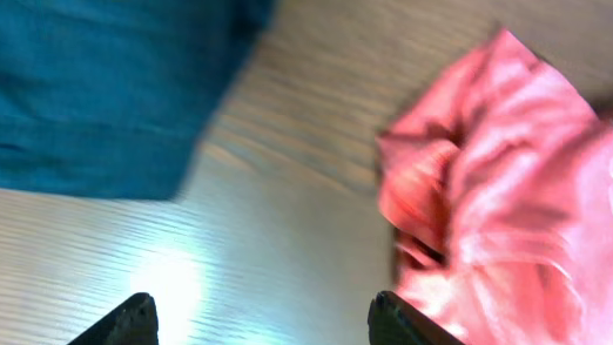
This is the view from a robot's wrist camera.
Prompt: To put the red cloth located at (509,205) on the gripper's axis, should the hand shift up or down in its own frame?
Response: down

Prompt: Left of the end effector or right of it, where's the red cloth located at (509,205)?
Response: right

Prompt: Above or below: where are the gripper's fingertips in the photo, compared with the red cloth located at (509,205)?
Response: below

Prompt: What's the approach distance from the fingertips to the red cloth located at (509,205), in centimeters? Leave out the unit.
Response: 14.7

